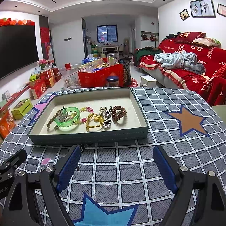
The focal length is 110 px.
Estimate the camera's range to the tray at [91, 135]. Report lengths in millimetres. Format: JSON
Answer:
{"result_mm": 213}
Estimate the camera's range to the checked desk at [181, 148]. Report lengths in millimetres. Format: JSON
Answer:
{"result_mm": 198}
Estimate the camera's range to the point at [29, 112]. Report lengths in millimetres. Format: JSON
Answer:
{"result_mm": 365}
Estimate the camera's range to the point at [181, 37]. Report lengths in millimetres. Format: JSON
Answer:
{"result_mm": 1432}
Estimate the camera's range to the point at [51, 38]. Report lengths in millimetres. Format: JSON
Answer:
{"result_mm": 3346}
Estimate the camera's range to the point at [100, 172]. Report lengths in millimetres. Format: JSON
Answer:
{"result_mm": 174}
